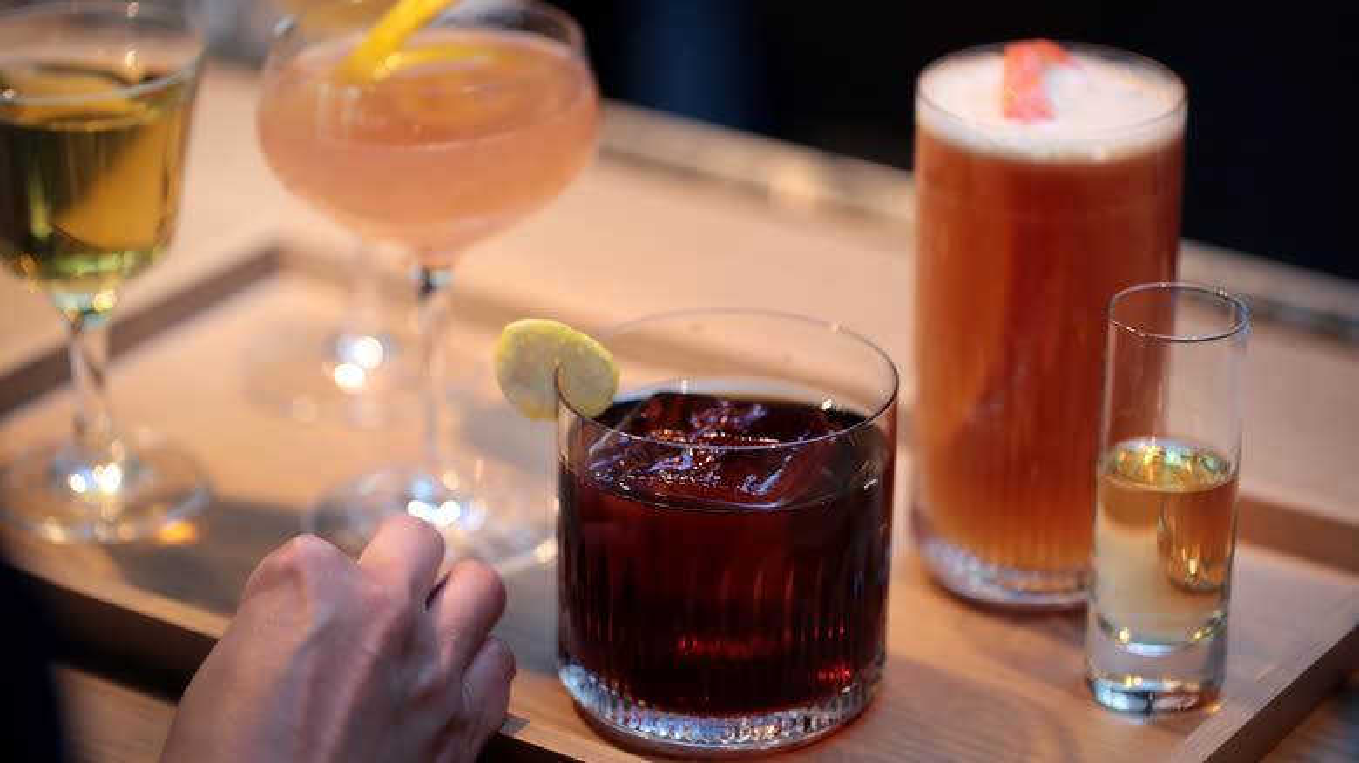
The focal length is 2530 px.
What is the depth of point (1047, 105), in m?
0.667
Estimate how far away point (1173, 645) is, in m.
0.638
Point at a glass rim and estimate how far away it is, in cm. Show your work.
Position in the image: (762, 314)
Opposite edges: (556, 377), (898, 380)
Apparent span = √((898 − 556)² + (380 − 377)²) = 342 px
Physical span ≈ 8.3 cm
Distance = focal length × physical span / apparent span = 2530 × 8.3 / 342 = 61.4 cm
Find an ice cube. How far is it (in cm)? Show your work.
Position in the image: (718, 452)
Opposite edges: (596, 453), (826, 452)
Apparent span = √((826 − 596)² + (453 − 452)²) = 230 px
Physical span ≈ 5.6 cm
Distance = focal length × physical span / apparent span = 2530 × 5.6 / 230 = 61.6 cm
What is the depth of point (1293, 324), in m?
0.842
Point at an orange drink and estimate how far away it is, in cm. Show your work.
Position in the image: (1028, 305)
Opposite edges: (987, 598), (1070, 49)
Apparent span = √((1070 − 987)² + (598 − 49)²) = 555 px
Physical span ≈ 14.9 cm
Distance = focal length × physical span / apparent span = 2530 × 14.9 / 555 = 67.9 cm
